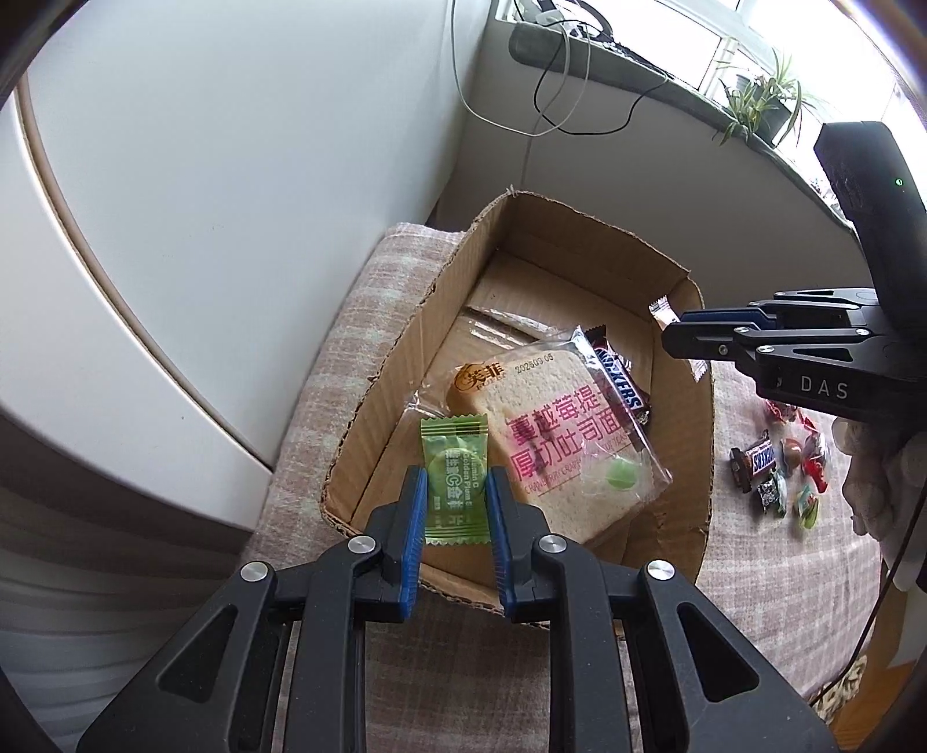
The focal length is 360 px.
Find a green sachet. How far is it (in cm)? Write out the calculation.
Pixel: (452, 443)
Edge pixels: (453, 417), (456, 543)
Size in pixels = sqrt((456 - 453)^2 + (543 - 417)^2) = 126 px
Physical size ≈ 4.6 cm
Distance from the camera = focal length * physical size / size in pixels = 360 * 4.6 / 126 = 13.1 cm
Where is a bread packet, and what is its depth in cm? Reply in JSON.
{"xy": [577, 456], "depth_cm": 16.3}
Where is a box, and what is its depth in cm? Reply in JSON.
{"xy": [532, 262], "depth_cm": 28.2}
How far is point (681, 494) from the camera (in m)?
0.16
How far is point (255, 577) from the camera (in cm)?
6.1
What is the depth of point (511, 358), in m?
0.18
